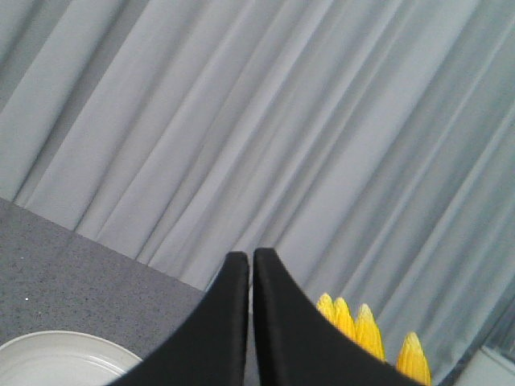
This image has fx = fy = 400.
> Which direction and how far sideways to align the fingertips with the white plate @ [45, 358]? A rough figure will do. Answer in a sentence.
Laterally, the white plate @ [45, 358] lies away from the gripper tips by 20 cm left.
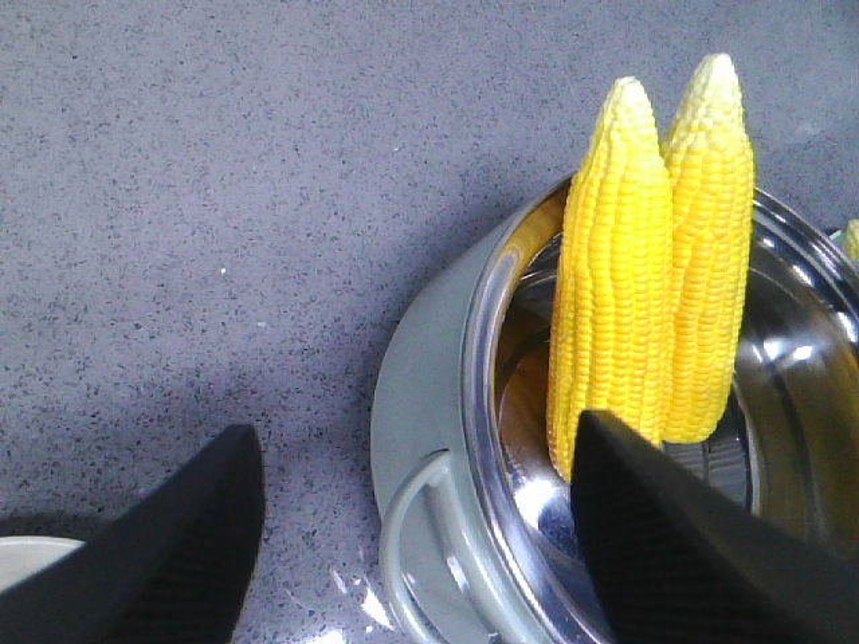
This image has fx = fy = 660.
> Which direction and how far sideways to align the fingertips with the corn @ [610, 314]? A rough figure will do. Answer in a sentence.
Laterally, the corn @ [610, 314] lies away from the gripper tips by 8 cm right.
